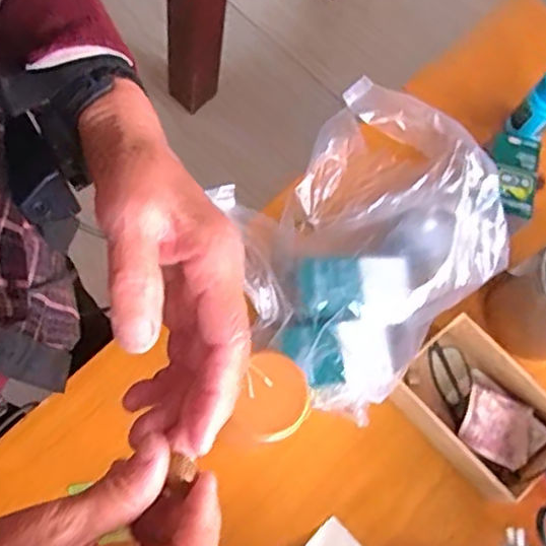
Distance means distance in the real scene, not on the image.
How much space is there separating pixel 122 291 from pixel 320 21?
1.703m

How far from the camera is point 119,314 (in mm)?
263

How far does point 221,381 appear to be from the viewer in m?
0.266

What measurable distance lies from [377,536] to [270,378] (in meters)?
0.230

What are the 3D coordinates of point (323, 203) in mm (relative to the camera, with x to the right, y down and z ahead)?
(44, -63, 641)

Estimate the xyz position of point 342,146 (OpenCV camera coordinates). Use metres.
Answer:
(0.060, -0.113, 0.630)

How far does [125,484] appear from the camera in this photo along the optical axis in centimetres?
26.0

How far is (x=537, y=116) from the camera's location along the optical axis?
28.19 inches

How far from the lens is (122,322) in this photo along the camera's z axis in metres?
0.263

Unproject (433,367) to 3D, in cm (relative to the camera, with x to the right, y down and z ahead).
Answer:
(14.7, 9.0, 64.9)

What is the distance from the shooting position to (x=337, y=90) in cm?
170.6

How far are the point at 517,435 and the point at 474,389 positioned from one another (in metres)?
0.055

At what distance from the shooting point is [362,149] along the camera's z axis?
0.627 meters

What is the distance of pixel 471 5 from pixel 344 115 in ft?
4.545

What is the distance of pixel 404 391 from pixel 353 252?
0.133 meters

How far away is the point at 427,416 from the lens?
0.596m

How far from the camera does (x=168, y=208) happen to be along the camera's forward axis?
0.919ft

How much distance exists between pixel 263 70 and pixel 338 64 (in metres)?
0.189

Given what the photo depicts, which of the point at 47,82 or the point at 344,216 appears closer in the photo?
the point at 47,82
